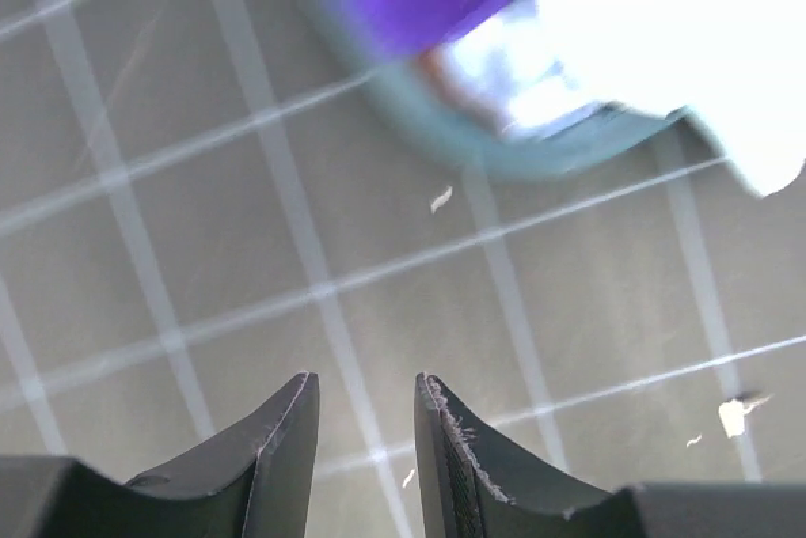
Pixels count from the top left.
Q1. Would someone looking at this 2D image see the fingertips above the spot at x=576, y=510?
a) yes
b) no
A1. a

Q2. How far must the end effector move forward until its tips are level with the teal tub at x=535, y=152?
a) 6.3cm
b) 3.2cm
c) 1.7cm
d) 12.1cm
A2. d

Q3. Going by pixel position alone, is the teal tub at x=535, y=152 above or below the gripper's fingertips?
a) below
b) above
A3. b

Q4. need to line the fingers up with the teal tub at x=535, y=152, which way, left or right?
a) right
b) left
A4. a

